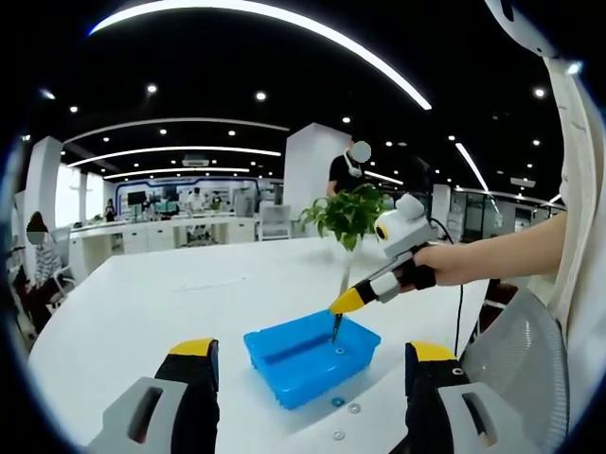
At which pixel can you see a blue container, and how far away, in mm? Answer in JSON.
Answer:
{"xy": [313, 356], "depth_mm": 288}

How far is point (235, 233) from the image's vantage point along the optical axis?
265.0 cm

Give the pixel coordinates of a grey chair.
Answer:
(511, 350)

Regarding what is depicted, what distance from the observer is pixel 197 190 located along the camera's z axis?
447.9 centimetres

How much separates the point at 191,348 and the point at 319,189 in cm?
324.2

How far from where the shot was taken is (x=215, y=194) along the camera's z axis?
15.393 ft

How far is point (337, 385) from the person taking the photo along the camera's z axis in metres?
0.23

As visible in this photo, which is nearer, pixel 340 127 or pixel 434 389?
pixel 434 389

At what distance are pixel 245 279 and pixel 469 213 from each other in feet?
19.77

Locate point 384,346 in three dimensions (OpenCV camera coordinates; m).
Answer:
(0.126, 0.180, 0.312)

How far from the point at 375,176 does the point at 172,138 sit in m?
5.01

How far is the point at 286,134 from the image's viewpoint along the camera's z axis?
13.013 ft

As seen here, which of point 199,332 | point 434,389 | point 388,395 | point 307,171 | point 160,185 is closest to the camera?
point 434,389

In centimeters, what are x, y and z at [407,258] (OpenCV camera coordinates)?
(11.9, 1.6, 23.7)

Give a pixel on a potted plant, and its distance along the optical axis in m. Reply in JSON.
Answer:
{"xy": [346, 213], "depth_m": 0.727}

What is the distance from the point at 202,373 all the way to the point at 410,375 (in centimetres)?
10.0

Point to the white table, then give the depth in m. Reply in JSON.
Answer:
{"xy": [170, 312], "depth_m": 0.354}

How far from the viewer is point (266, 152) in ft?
15.22

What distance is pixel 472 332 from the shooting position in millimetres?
312

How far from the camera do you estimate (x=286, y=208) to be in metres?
3.07

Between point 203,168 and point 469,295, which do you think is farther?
point 203,168
